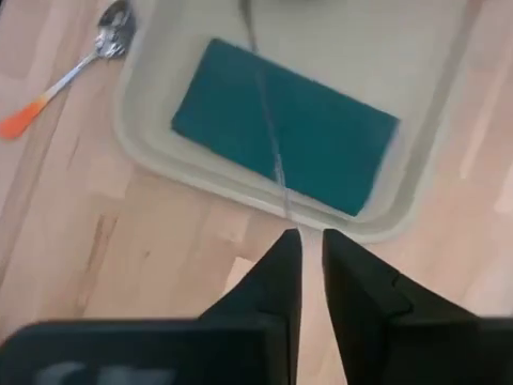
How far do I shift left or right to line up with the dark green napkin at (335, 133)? 5.4 centimeters right
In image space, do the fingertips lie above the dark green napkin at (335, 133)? no
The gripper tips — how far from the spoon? 37.0 centimeters
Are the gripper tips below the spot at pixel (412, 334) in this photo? no
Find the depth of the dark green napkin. 39.6 centimeters
